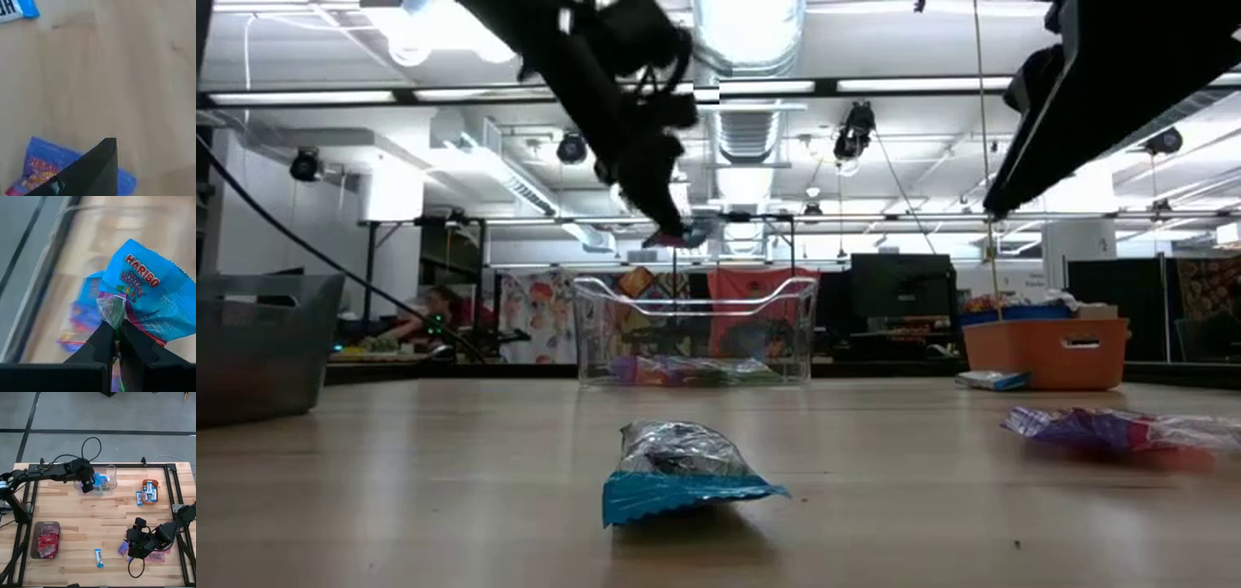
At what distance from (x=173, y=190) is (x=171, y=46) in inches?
4.20

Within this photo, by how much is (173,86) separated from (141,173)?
6.7 cm

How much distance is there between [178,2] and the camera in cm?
24.1

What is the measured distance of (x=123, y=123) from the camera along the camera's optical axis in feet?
0.699

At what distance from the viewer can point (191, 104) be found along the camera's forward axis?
21.4cm

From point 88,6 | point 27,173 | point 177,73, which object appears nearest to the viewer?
point 27,173

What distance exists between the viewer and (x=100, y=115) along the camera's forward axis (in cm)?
21.6

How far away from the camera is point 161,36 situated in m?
0.232

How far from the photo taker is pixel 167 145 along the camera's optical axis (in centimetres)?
20.7

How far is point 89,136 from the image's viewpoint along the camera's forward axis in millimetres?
212

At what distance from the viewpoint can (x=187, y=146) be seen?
0.674 ft

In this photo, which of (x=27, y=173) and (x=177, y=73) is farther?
(x=177, y=73)

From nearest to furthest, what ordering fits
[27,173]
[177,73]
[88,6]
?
[27,173] < [177,73] < [88,6]

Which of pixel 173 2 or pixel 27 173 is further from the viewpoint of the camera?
pixel 173 2

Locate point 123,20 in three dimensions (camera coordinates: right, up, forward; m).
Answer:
(0.020, 0.060, 0.238)

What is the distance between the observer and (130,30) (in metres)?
0.235

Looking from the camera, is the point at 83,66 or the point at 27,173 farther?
the point at 83,66

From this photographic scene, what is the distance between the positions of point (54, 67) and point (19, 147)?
6.0 cm

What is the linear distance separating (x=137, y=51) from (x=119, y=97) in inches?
1.53

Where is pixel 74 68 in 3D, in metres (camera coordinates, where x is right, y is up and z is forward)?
(-0.016, 0.021, 0.227)

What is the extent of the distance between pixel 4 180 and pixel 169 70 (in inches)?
5.30

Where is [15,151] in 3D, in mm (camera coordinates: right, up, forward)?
(-53, -35, 212)

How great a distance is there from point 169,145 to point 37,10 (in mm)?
140
